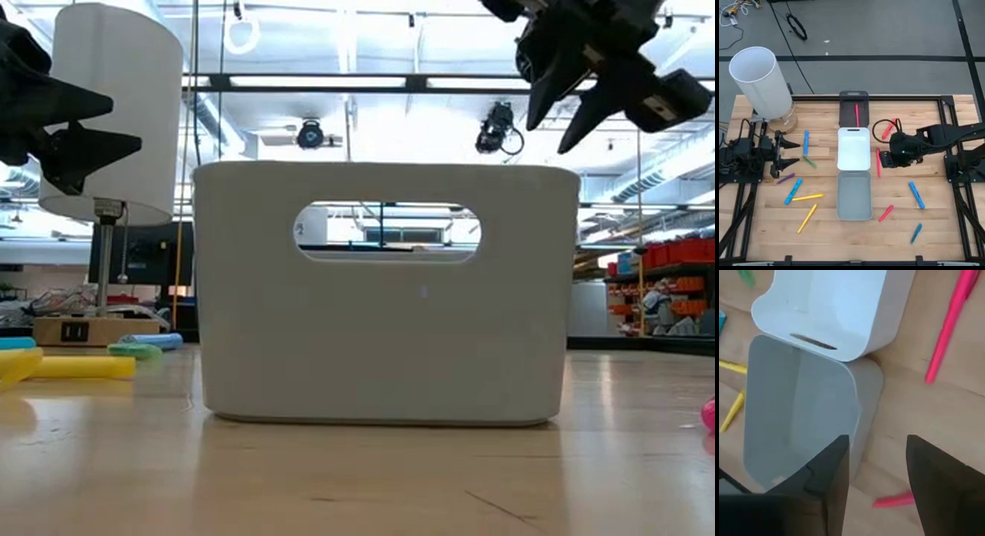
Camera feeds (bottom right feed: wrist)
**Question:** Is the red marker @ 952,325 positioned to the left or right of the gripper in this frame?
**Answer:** I'd say right.

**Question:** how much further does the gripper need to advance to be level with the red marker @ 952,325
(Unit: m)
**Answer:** Around 0.145 m forward.

